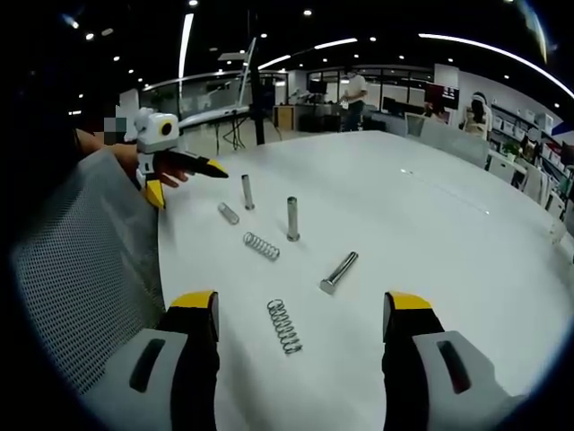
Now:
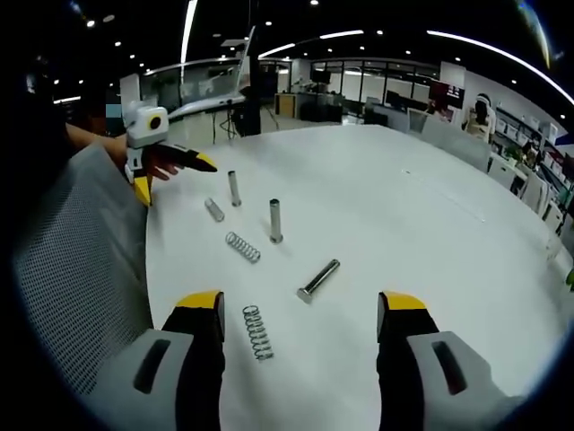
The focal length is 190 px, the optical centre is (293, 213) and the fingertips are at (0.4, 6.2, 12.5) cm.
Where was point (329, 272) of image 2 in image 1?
[349, 264]
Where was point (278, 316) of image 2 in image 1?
[303, 309]
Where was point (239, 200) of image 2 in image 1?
[252, 204]
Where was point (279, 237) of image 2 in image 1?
[296, 236]
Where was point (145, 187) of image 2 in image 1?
[158, 189]
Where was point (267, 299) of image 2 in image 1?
[291, 293]
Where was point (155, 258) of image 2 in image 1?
[168, 261]
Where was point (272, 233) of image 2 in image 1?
[289, 232]
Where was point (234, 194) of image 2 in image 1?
[247, 197]
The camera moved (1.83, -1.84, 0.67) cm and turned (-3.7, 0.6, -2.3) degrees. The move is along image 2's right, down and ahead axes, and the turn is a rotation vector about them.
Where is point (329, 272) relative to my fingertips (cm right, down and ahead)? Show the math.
In image 1: (349, 264)
Lens distortion: small
Corrected for the turn = (349, 264) rotated by (3.7, -0.6, 2.3) degrees = (344, 253)
Shift in y = 253 - 272 = -19 px
Pixels from centre = 253 - 213 = 40 px
Depth = (focal length · move down - pixels from centre · move ahead) / shift = (190 · (-1.84) - 40 · 0.67) / (-19) = (-349.6 - 26.8) / (-19) = -376.4 / (-19) = 19.8 cm
Right of the camera ≈ 4.0 cm
Down from the camera ≈ 6.5 cm
From the fingertips = (right, down, depth) - fingertips = (4.0, 6.5, 19.8) - (0.4, 6.2, 12.5) = (3.6, 0.3, 7.3) cm
Would the fingertips close on that exact spot? no
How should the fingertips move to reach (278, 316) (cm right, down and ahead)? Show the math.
In image 1: (303, 309)
Lens distortion: too large to triangulate
Estimated depth ≈ 16.2 cm
Right of the camera ≈ -1.4 cm
Down from the camera ≈ 9.8 cm
From the fingertips = (right, down, depth) - fingertips = (-1.4, 9.8, 16.2) - (0.4, 6.2, 12.5) = (-1.8, 3.6, 3.7) cm
Would the fingertips close on that exact spot? no
